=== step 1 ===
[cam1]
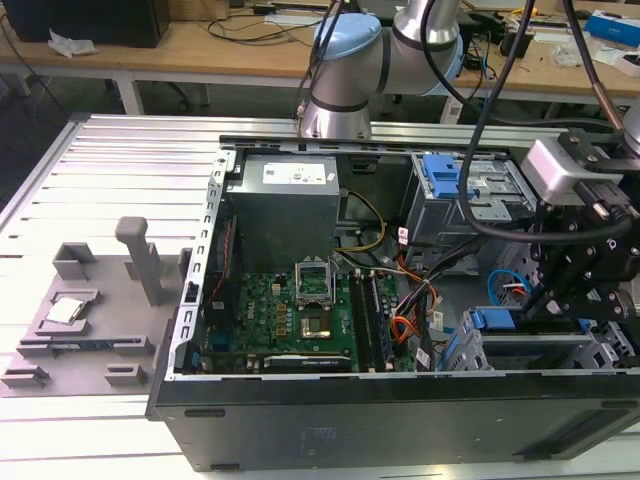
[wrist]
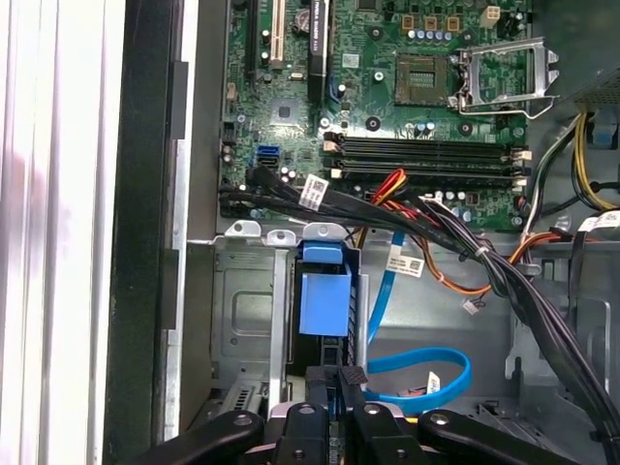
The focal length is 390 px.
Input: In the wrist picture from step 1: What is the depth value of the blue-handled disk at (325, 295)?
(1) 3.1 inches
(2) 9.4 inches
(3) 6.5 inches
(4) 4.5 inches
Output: (3)
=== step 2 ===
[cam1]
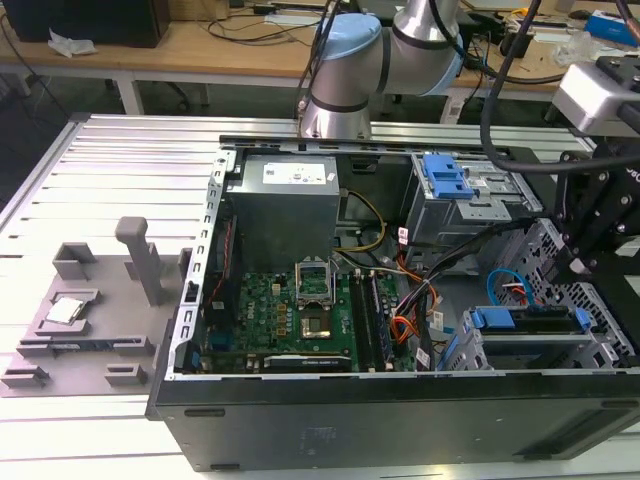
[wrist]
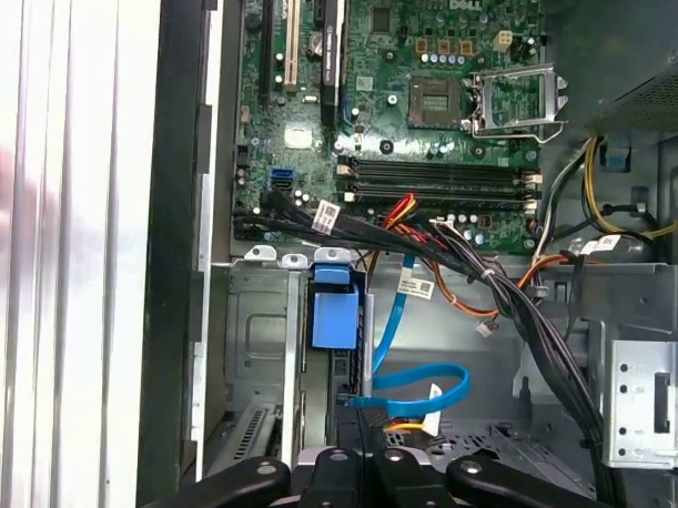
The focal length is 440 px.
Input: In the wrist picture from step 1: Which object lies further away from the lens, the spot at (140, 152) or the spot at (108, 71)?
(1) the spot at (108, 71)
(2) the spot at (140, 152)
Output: (1)
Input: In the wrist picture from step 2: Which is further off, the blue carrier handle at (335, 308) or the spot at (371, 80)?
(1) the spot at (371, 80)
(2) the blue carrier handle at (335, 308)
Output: (1)
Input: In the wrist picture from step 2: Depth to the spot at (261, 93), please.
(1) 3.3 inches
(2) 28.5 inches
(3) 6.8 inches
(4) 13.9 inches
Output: (4)
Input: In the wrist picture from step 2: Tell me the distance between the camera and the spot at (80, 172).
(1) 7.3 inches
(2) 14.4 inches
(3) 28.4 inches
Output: (2)
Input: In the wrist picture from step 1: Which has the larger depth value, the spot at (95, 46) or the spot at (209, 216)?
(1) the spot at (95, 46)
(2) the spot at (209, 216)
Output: (1)
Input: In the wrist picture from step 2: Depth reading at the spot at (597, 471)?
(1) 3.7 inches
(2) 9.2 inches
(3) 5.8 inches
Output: (2)
